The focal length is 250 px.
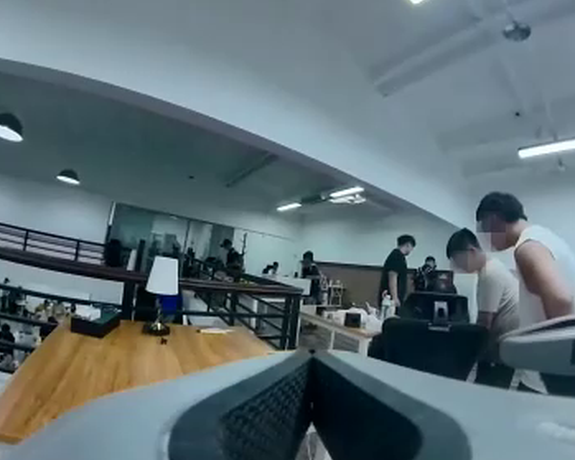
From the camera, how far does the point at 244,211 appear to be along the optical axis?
651.0 centimetres

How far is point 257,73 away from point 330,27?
1.135 metres

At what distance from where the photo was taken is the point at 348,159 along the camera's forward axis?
2396 millimetres

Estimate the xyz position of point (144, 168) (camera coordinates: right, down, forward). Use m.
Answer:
(-3.475, -1.457, 5.605)

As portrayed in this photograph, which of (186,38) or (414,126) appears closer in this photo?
(186,38)

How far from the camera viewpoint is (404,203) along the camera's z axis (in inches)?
116.39

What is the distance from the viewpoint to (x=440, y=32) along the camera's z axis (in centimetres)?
190.8

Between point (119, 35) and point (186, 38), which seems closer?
point (119, 35)

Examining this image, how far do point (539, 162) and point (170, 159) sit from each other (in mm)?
7660

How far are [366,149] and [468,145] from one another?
206.1 cm

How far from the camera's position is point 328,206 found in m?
6.635

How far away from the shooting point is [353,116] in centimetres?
250.7

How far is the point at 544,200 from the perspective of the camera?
9.263ft

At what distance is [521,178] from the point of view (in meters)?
3.172

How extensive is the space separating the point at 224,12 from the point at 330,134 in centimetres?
150.1

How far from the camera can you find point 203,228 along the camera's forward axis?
20.847 feet

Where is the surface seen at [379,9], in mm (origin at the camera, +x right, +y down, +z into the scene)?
(859, -2227, 1891)

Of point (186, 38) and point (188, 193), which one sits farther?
point (188, 193)

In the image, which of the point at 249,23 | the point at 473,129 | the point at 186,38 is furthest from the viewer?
the point at 473,129

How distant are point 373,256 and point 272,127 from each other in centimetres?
443.6

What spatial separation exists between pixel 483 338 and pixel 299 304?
1.417 metres

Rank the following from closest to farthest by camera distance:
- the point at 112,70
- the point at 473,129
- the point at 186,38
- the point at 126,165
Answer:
1. the point at 112,70
2. the point at 186,38
3. the point at 473,129
4. the point at 126,165

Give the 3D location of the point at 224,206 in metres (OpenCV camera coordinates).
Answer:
(-1.636, -0.600, 6.451)
